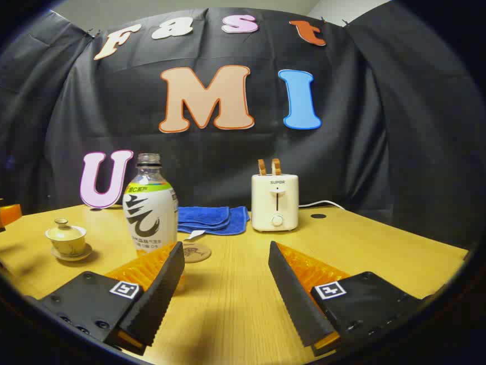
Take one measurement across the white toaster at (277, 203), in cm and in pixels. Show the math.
True size ≈ 16.1 cm
Opposite edges: (251, 203), (298, 203)
Size in the image = 298 - 251 = 47 px
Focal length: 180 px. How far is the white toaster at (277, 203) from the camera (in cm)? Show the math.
Depth = focal length * true size / size in the image = 180 * 16.1 / 47 = 61.7 cm
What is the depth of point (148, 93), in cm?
79.9
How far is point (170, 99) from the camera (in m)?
0.812
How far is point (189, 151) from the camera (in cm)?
85.4
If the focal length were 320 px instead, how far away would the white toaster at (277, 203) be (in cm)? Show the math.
Depth = focal length * true size / size in the image = 320 * 16.1 / 47 = 109.6 cm
